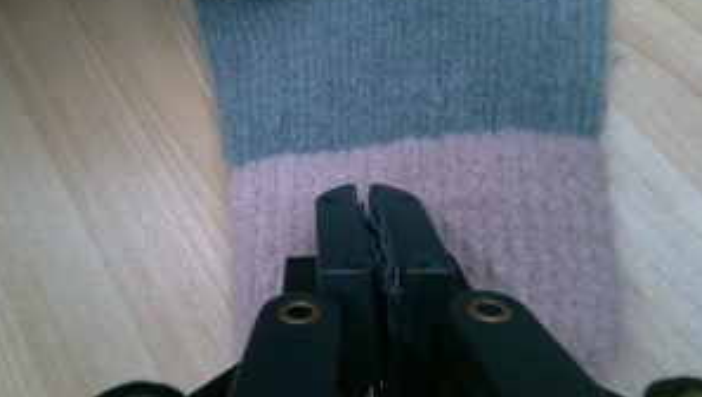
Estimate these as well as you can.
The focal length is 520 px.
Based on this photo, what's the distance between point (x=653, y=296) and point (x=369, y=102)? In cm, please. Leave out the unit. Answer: 7.9
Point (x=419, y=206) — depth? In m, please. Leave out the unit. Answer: 0.095
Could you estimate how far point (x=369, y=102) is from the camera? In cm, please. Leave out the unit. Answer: 13.3
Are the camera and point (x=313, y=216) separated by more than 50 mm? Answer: yes
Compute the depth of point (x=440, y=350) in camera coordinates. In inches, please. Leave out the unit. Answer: 3.0
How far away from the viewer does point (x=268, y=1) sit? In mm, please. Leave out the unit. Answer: 140
